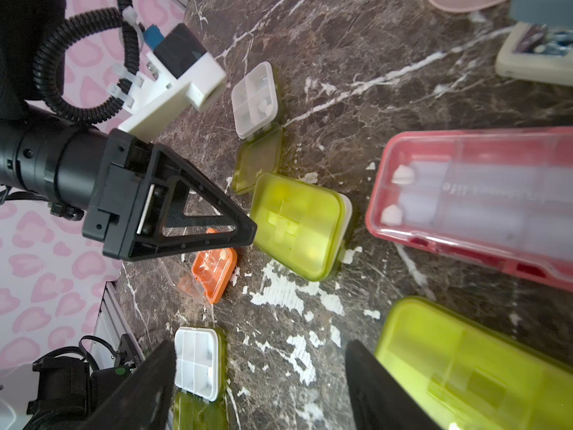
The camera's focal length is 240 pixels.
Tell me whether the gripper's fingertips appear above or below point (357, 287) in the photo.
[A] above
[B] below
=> [B] below
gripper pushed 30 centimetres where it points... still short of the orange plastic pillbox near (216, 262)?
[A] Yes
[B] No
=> [B] No
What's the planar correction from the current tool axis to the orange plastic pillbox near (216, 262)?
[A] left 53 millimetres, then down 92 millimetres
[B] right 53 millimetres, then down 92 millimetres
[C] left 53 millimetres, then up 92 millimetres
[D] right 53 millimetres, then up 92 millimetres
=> [A] left 53 millimetres, then down 92 millimetres
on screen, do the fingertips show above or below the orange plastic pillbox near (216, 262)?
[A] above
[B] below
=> [B] below
